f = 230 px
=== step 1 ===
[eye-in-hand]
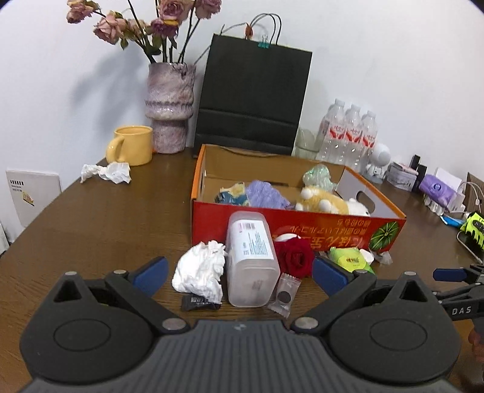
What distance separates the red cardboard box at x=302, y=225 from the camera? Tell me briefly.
26.9 centimeters or so.
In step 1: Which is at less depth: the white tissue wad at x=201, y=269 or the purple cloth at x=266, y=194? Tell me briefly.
The white tissue wad, I think.
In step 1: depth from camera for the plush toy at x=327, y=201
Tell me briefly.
32.4 centimeters.
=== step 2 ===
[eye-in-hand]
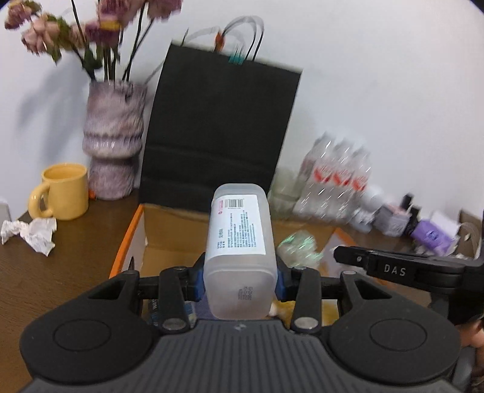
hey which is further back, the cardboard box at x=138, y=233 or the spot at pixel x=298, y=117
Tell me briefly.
Probably the spot at pixel x=298, y=117.
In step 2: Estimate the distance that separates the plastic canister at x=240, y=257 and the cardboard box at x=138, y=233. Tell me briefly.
It's about 20.1 centimeters.
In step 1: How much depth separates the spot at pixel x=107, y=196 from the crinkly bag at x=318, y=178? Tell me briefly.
Around 9.3 centimeters, I think.
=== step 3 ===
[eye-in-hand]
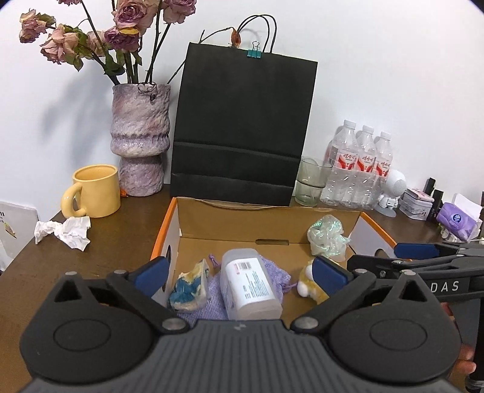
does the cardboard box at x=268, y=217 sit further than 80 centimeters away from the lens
No.
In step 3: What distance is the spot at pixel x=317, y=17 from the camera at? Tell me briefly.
The spot at pixel x=317, y=17 sits about 39.5 centimeters away.
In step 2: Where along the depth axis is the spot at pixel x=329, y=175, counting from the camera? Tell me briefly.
It's about 52.9 centimeters away.
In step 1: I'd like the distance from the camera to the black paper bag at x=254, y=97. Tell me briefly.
The depth is 51.2 centimeters.
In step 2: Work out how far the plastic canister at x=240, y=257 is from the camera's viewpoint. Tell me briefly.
It's roughly 11.4 centimeters from the lens.
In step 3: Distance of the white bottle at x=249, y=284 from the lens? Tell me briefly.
Somewhere near 19.8 centimeters.
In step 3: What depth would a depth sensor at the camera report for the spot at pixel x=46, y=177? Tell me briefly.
Roughly 52.7 centimeters from the viewpoint.
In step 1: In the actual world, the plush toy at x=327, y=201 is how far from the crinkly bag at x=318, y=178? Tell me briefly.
Roughly 12.8 centimeters in a straight line.
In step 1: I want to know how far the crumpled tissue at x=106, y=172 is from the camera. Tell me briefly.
The depth is 39.1 centimeters.
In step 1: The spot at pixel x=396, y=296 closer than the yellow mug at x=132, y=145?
Yes.
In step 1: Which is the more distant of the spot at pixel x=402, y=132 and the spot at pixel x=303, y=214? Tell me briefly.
The spot at pixel x=402, y=132, it's more distant.
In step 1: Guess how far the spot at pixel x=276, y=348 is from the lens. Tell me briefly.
About 4.9 centimeters from the camera.
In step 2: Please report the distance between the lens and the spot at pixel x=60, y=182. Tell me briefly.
It's about 28.5 centimeters away.
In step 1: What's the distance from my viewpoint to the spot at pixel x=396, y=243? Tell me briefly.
Roughly 36.0 centimeters from the viewpoint.
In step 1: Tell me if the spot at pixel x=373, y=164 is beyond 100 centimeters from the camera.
No.
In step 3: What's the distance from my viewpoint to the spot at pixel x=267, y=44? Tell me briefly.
Maybe 43.0 centimeters.
